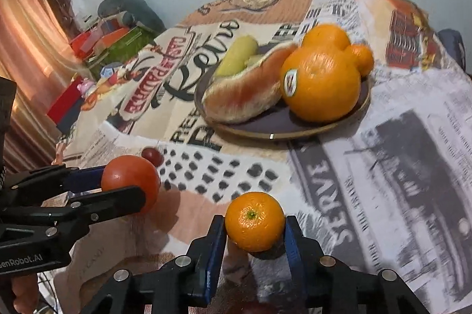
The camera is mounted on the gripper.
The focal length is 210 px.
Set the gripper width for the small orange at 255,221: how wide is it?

3.2 centimetres

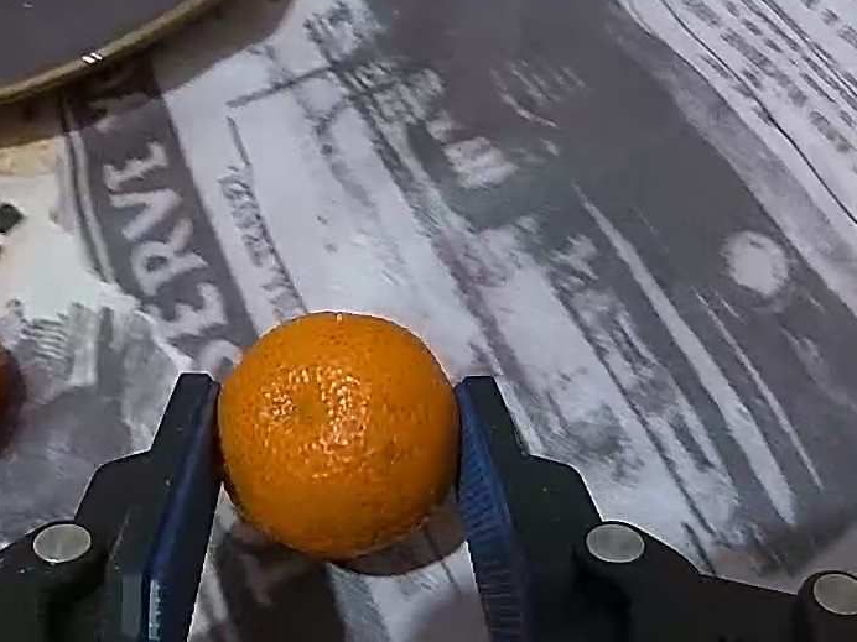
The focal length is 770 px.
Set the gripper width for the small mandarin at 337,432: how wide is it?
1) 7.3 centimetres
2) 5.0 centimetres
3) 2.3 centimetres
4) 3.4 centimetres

4

